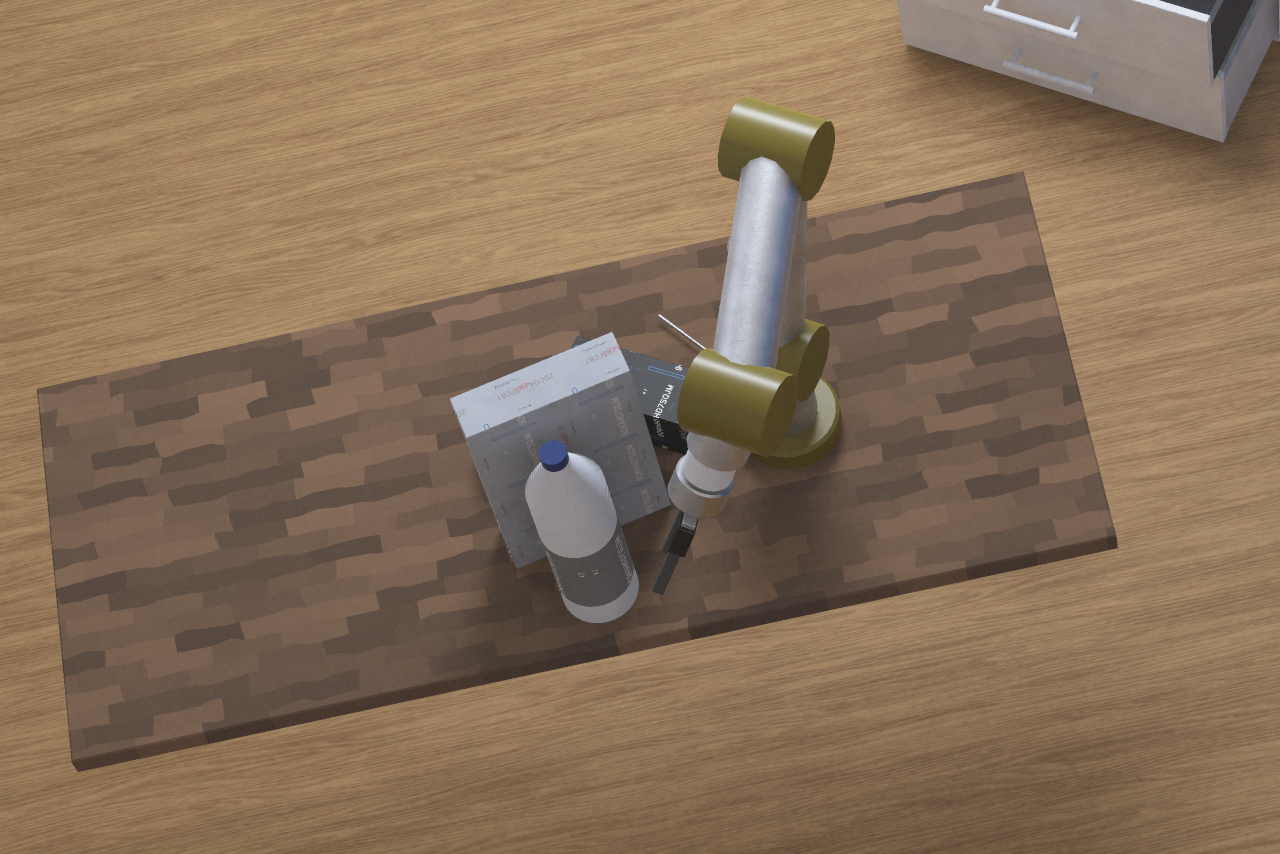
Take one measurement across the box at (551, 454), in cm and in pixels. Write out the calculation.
True span ~ 18.9 cm
Endpoints: (483, 483), (643, 417)
Span in pixels = sqrt((643 - 483)**2 + (483 - 417)**2) = 173 px
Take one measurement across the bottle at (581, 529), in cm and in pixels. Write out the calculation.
True span ~ 8.6 cm
Endpoints: (542, 543), (617, 518)
Span in pixels = sqrt((617 - 542)**2 + (543 - 518)**2) = 79 px
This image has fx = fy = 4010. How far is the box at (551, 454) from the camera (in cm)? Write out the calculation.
Depth = focal length * true span / span in pixels = 4010 * 18.9 / 173 = 438.1 cm
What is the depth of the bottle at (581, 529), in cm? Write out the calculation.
Depth = focal length * true span / span in pixels = 4010 * 8.6 / 79 = 436.5 cm
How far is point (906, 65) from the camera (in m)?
5.606
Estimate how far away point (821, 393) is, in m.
4.561
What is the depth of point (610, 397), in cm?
433.1
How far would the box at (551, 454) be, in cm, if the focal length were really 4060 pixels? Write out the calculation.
Depth = focal length * true span / span in pixels = 4060 * 18.9 / 173 = 443.5 cm
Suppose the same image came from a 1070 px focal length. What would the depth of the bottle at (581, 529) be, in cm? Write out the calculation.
Depth = focal length * true span / span in pixels = 1070 * 8.6 / 79 = 116.5 cm
